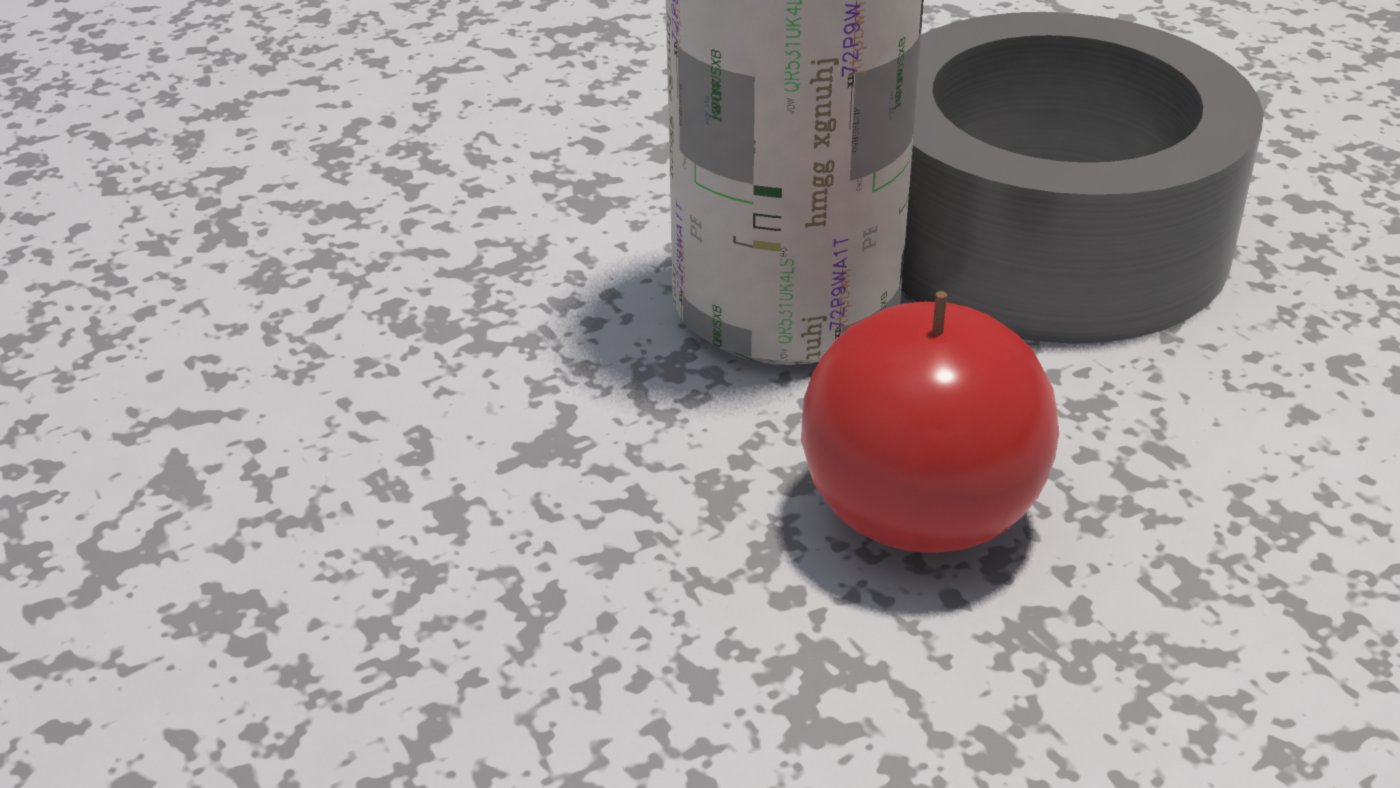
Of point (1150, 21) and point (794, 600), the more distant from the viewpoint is point (1150, 21).
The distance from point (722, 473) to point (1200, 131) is 165 mm.
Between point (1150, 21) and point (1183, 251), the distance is 199 mm.
